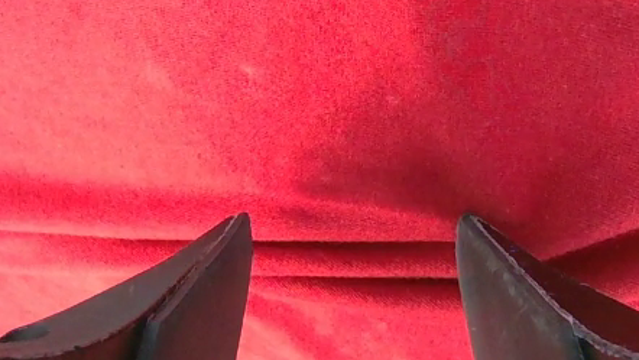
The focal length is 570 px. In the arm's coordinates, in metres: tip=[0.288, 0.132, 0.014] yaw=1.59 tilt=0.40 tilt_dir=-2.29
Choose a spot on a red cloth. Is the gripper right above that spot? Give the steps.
Red cloth: pixel (357, 25)
Going straight down, the gripper lands at: (360, 210)
Error right in the image ≈ 0.000 m
Error up in the image ≈ 0.053 m
Image right, in the arm's axes = (cos(yaw), sin(yaw)) = (cos(1.59), sin(1.59)) = (-0.019, 1.000)
Image up, in the arm's axes = (-sin(yaw), cos(yaw)) = (-1.000, -0.019)
Move = error right · image right + error up · image up = 0.000 · (-0.019, 1.000) + 0.053 · (-1.000, -0.019) = (-0.053, -0.001) m
Target = tip + move = (0.288, 0.132) + (-0.053, -0.001) = (0.235, 0.131) m
Length of the move = √((-0.053)² + (-0.001)²) = 0.053 m
Lined up (within 0.02 m)? 0.053 ≥ 0.02, so no
